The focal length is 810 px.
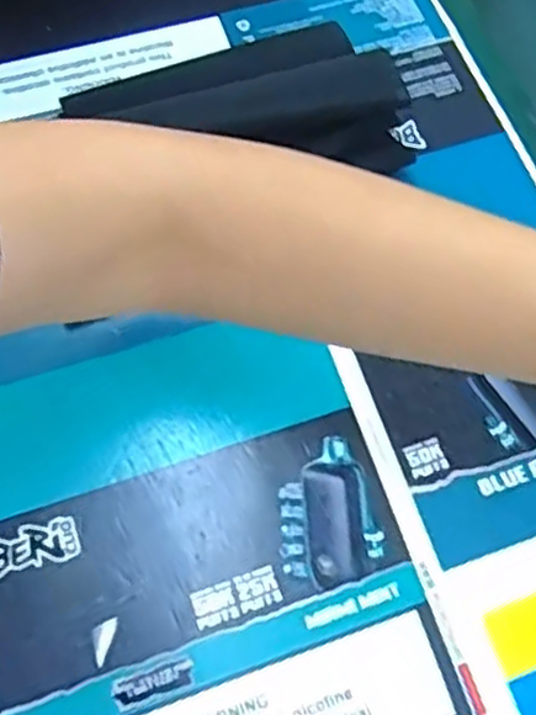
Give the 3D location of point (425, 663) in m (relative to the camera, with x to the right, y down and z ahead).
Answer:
(0.068, 0.128, 0.400)

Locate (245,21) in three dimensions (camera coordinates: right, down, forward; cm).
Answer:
(-1.3, -20.9, 47.3)

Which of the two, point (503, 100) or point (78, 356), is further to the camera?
point (503, 100)

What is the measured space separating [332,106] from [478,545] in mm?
224

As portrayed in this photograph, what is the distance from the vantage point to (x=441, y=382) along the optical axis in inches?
16.99

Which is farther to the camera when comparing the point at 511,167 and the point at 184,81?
the point at 511,167

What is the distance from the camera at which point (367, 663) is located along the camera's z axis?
0.396m

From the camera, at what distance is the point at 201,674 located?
15.17 inches

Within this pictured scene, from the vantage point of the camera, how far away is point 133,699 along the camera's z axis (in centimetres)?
37.9

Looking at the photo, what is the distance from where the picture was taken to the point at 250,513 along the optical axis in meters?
0.407

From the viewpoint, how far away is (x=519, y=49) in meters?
0.493

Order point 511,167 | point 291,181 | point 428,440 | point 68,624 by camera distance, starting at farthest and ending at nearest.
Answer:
point 511,167, point 428,440, point 68,624, point 291,181

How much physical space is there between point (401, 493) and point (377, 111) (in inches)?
7.59

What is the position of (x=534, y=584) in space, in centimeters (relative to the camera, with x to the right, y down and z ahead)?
(12.0, 9.8, 41.1)

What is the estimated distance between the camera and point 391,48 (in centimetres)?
48.2

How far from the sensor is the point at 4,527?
0.388 m

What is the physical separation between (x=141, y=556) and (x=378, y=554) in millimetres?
109

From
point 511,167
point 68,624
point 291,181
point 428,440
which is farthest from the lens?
point 511,167

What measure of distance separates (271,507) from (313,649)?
6.0 cm

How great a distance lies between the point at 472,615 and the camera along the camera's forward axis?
1.327ft

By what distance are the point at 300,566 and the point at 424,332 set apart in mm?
143

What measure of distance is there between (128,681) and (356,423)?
0.151 m
